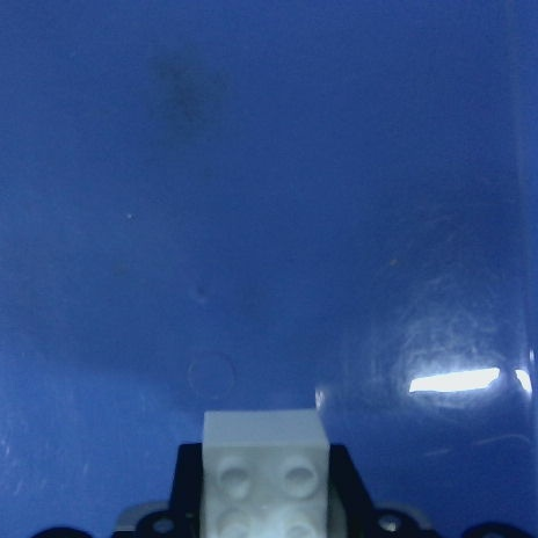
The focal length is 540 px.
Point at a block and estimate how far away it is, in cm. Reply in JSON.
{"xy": [264, 458], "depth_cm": 13.8}
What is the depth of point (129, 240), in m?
0.186
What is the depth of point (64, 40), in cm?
17.8
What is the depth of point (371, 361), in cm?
18.7
